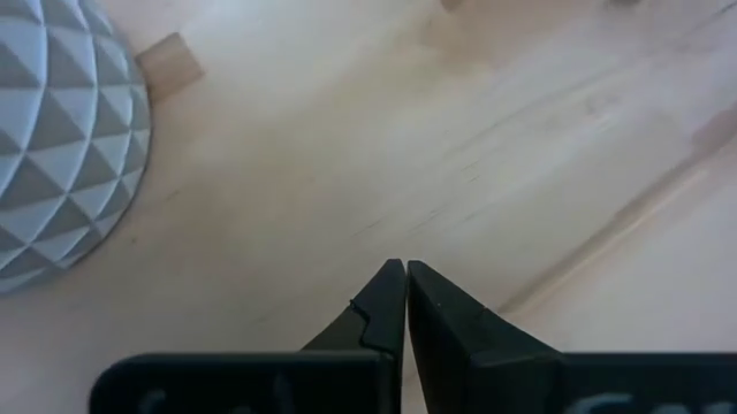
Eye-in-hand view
more distant: pixel (506, 22) or pixel (488, 319) = pixel (506, 22)
3D dist pixel (488, 319) to pixel (298, 35) (m) = 0.13
pixel (108, 204) distance from viewpoint (m) = 0.13
pixel (298, 35) camera distance (m) = 0.15
